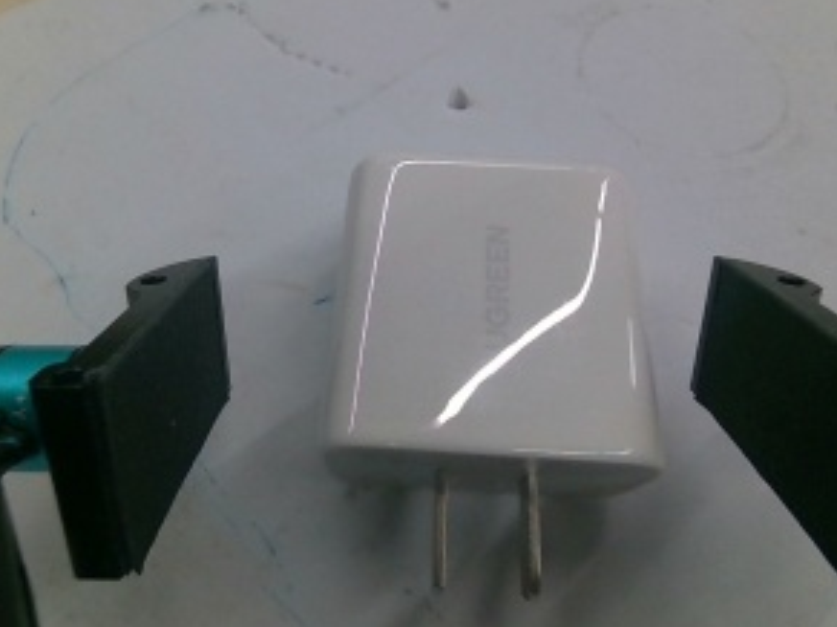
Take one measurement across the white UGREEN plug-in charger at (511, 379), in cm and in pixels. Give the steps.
Actual size ≈ 4.4 cm
Edges: (334, 370), (650, 387)
Size in pixels = √((650 - 334)² + (387 - 370)²) = 316 px
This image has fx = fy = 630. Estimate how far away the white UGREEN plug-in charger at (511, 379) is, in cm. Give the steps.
Distance = focal length × actual size / size in pixels = 630 × 4.4 / 316 = 8.8 cm
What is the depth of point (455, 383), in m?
0.087
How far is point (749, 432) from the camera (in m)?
0.084
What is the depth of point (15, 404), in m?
0.070
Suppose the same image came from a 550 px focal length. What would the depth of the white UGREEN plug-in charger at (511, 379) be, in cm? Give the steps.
Distance = focal length × actual size / size in pixels = 550 × 4.4 / 316 = 7.7 cm
